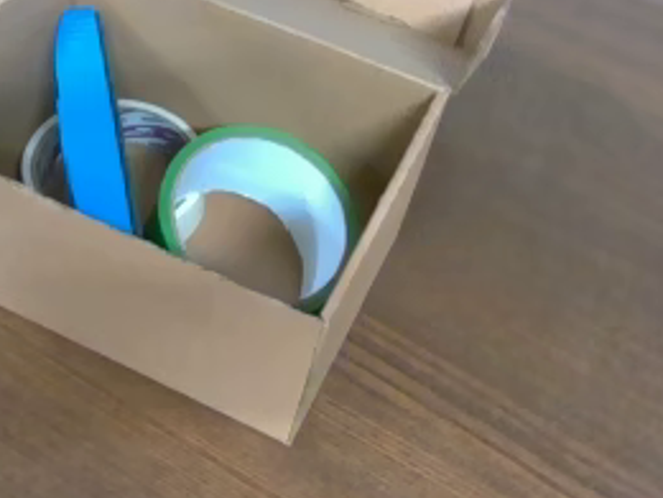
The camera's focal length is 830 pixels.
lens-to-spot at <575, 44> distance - 565 millimeters
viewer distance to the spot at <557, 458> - 377 millimeters
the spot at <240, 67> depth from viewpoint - 394 millimeters
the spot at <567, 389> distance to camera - 400 millimeters
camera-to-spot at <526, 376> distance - 400 millimeters
